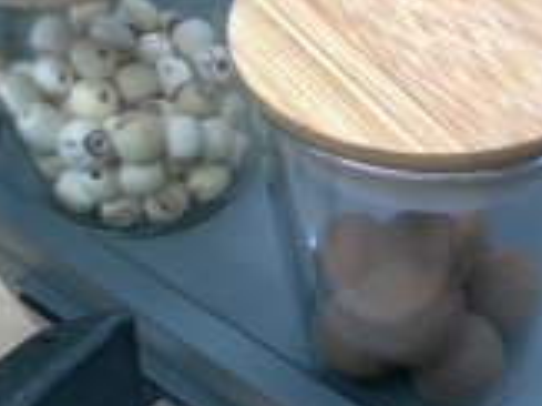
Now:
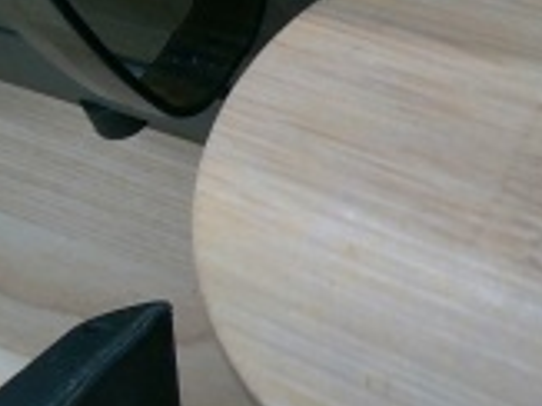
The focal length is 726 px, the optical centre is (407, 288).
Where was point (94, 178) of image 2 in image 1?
out of view
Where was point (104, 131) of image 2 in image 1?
out of view
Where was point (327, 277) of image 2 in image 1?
out of view
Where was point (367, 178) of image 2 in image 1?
out of view
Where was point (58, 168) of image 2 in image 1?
out of view
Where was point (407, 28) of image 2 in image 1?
out of view
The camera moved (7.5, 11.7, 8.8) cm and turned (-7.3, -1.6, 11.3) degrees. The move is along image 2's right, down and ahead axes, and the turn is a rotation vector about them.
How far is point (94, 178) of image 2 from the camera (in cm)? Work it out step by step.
Same point in image 1: out of view, so can't triangulate
Estimated depth: about 18.5 cm
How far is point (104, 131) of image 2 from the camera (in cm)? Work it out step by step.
Same point in image 1: out of view, so can't triangulate
Estimated depth: about 18.8 cm
